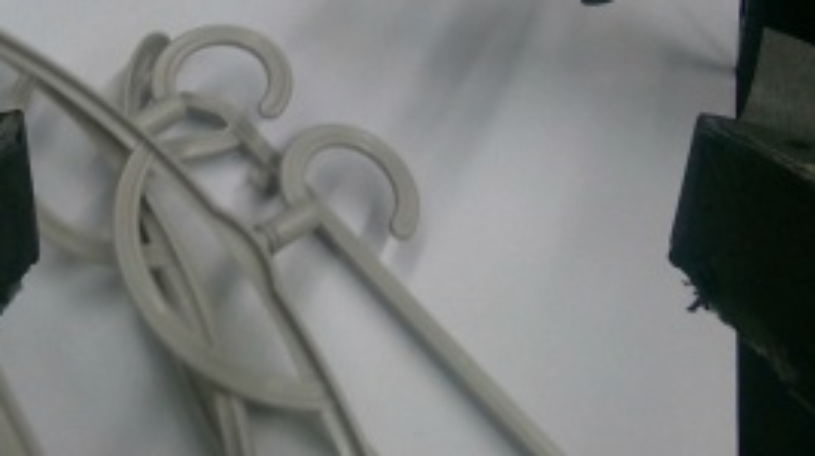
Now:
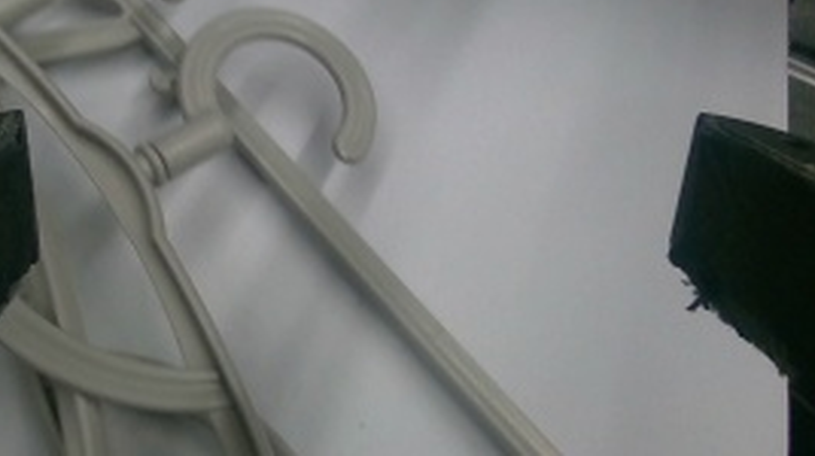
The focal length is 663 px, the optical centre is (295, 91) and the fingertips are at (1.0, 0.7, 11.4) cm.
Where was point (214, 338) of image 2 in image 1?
[319, 358]
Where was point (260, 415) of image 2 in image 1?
[354, 415]
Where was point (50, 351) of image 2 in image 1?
[210, 364]
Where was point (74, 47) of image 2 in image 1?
[193, 150]
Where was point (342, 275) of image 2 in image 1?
[398, 322]
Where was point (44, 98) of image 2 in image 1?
[188, 188]
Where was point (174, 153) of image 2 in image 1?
[283, 230]
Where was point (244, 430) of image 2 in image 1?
[346, 424]
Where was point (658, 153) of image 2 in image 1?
[634, 234]
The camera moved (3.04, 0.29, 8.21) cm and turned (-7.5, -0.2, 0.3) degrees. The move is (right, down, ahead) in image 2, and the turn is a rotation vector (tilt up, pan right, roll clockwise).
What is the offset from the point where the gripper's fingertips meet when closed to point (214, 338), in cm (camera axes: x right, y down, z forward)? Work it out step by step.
Same point in image 1: (319, 358)
Lens distortion: small
With the camera's turn undone = (319, 358) rotated by (7.5, 0.2, -0.3) degrees = (321, 262)
Parallax in x = 321 − 214 = 107 px
Pixels from centre = 321 − 295 = 26 px
Depth = (focal length × move right − pixels from centre × move ahead) / parallax = (663 × 3.04 − 26 × 8.21) / 107 = (2015.52 − 213.46) / 107 = 1802.06 / 107 = 16.8 cm
Right of the camera = (x − centre x) × depth / focal length = (214 − 295) × 16.8 / 663 = -2.1 cm
Down from the camera = (y − centre y) × depth / focal length = (338 − 91) × 16.8 / 663 = 6.3 cm
Offset = (right, down, depth) − fingertips = (-2.1, 6.3, 16.8) − (1.0, 0.7, 11.4) = (-3.1, 5.6, 5.4) cm
Would closing now pinch that exact spot? no
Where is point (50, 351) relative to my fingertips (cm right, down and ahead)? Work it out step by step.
Same point in image 1: (210, 364)
Lens distortion: small
With the camera's turn undone = (210, 364) rotated by (7.5, 0.2, -0.3) degrees = (217, 267)
Parallax in x = 217 − 50 = 167 px
Pixels from centre = 217 − 295 = -78 px
Depth = (focal length × move right − pixels from centre × move ahead) / parallax = (663 × 3.04 − (-78) × 8.21) / 167 = (2015.52 − (-640.38)) / 167 = 2655.9 / 167 = 15.9 cm
Right of the camera = (x − centre x) × depth / focal length = (50 − 295) × 15.9 / 663 = -5.9 cm
Down from the camera = (y − centre y) × depth / focal length = (351 − 91) × 15.9 / 663 = 6.2 cm
Offset = (right, down, depth) − fingertips = (-5.9, 6.2, 15.9) − (1.0, 0.7, 11.4) = (-6.9, 5.5, 4.5) cm
Would closing now pinch that exact spot? no
